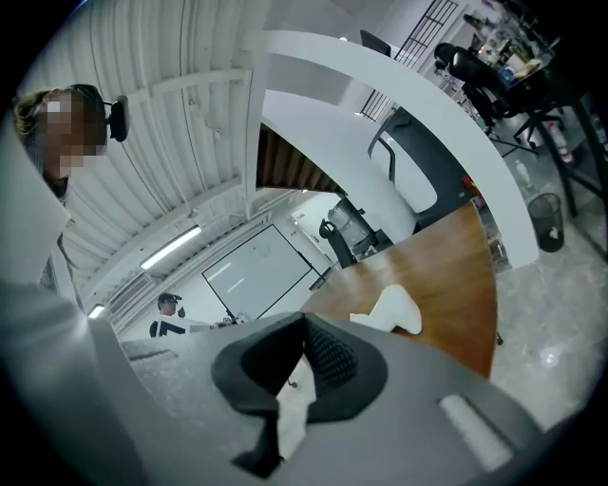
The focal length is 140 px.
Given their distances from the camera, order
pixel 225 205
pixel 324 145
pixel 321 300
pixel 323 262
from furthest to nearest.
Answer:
pixel 323 262 > pixel 225 205 > pixel 324 145 > pixel 321 300

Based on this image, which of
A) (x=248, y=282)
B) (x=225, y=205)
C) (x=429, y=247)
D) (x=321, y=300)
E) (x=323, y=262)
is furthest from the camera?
(x=323, y=262)

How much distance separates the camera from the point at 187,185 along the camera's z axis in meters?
1.695

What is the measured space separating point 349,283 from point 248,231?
11.059 feet

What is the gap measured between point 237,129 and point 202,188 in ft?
3.555

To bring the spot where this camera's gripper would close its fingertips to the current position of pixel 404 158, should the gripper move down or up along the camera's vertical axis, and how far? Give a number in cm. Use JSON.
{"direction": "up", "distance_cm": 75.9}

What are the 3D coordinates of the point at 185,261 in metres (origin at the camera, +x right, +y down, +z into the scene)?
(-2.982, 0.500, 2.963)

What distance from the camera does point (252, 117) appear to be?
1.358m

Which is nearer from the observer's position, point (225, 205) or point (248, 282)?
point (248, 282)

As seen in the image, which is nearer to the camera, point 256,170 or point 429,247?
point 429,247

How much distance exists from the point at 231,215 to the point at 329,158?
8.608 ft

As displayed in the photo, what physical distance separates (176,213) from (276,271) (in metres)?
1.822

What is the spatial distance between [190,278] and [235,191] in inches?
89.81

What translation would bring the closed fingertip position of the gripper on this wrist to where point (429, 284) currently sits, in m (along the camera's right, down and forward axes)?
(0.285, 0.042, 0.147)

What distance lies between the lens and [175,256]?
8.381 ft

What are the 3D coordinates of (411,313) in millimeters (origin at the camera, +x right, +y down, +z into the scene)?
(183, 124, 198)

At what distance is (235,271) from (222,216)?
1726mm

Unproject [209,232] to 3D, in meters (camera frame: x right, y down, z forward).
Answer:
(-2.184, -0.216, 2.922)

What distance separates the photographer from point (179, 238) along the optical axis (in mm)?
1841

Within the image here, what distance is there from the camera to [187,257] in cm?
292.9

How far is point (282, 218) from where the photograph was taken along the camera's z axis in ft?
13.223

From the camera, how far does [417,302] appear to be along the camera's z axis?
0.246 metres

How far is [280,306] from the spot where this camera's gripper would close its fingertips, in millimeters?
3261

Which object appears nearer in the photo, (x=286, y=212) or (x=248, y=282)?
(x=248, y=282)

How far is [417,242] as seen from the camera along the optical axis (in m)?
0.447

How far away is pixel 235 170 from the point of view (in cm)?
218.8

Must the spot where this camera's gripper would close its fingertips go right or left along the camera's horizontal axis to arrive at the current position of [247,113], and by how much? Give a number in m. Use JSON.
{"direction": "left", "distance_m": 0.668}
